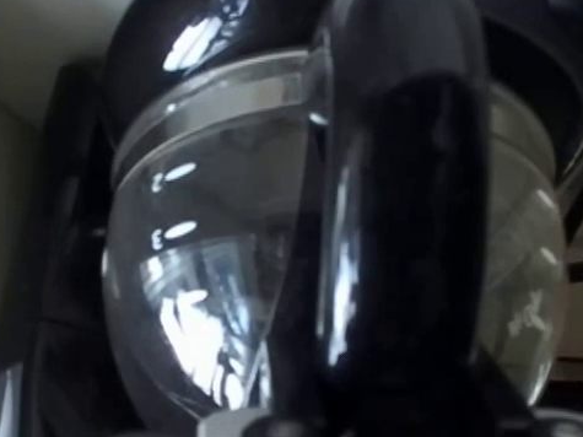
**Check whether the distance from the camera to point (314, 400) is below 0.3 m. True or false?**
true

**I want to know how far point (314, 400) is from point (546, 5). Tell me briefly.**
The actual distance between point (314, 400) and point (546, 5) is close to 138 mm.

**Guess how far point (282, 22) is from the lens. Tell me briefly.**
Seen from the camera, point (282, 22) lies at a depth of 238 mm.

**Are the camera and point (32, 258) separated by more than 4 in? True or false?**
true

